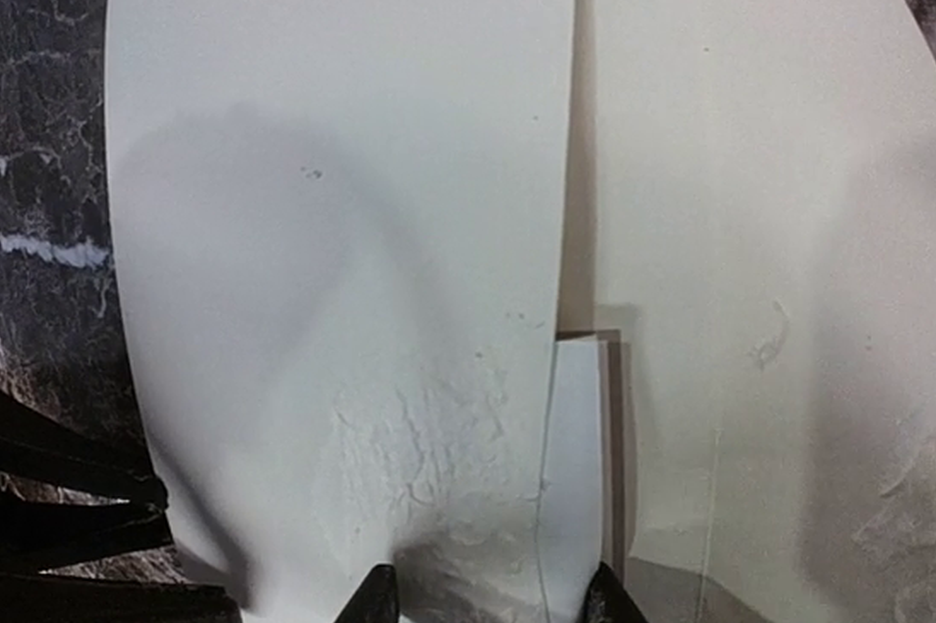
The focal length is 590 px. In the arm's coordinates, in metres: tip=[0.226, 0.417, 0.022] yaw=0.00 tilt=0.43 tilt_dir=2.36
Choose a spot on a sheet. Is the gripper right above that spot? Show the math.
Sheet: pixel (340, 55)
Going straight down, the gripper lands at: (488, 588)
Gap right in the image ≈ -0.025 m
Gap up in the image ≈ 0.091 m
Image right, in the arm's axes = (cos(yaw), sin(yaw)) = (cos(0.00), sin(0.00)) = (1.000, 0.000)
Image up, in the arm's axes = (-sin(yaw), cos(yaw)) = (0.000, 1.000)
Move = gap right * image right + gap up * image up = -0.025 * (1.000, 0.000) + 0.091 * (0.000, 1.000) = (-0.025, 0.091) m
Goal = tip + move = (0.226, 0.417) + (-0.025, 0.091) = (0.201, 0.508) m
Distance to move = sqrt((-0.025)^2 + 0.091^2) = 0.094 m
Lined up (within 0.02 m)? 0.094 >= 0.02, so no
